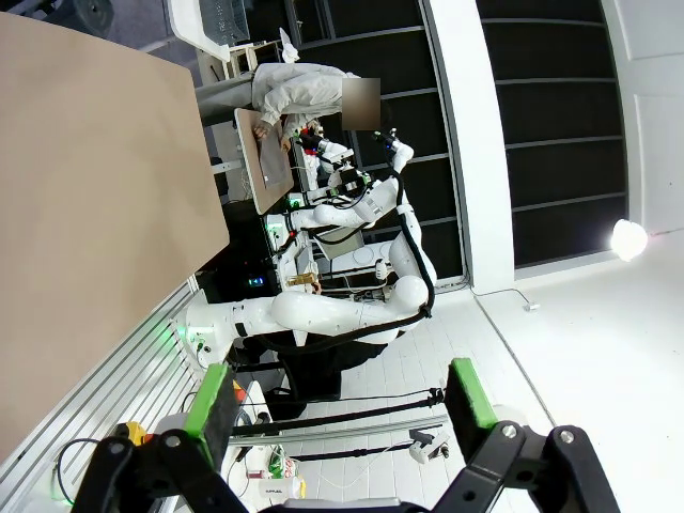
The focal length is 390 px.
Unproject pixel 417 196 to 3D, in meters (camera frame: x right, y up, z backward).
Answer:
(1.012, 0.903, -4.957)

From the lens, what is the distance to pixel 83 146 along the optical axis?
56.5 centimetres

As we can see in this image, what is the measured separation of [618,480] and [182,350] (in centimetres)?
298.4

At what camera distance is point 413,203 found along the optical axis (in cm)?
498.8

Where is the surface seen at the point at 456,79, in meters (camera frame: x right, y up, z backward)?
(1.415, 2.248, -4.186)

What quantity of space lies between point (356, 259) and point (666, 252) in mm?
5047

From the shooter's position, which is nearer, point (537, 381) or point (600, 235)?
point (537, 381)

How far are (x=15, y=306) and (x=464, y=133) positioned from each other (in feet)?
15.679

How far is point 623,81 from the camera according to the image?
4081 mm

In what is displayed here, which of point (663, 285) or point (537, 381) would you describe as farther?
point (663, 285)

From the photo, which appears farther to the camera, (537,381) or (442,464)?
(537,381)

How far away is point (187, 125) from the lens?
101.9 centimetres

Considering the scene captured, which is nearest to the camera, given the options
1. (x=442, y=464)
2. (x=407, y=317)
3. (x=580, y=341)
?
(x=407, y=317)

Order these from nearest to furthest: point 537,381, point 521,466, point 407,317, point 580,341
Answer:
point 521,466 < point 407,317 < point 537,381 < point 580,341

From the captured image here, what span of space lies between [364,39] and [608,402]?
4807 millimetres

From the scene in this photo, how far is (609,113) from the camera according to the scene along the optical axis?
437.2 cm

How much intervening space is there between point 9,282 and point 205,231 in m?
0.704

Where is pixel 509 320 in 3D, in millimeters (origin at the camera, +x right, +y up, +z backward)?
(2027, -659, -4319)

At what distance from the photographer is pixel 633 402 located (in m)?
2.569

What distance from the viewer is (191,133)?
3.434ft

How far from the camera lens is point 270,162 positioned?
2411 mm

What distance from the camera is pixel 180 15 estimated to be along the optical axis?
39.69 inches

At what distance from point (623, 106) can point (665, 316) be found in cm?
310.8
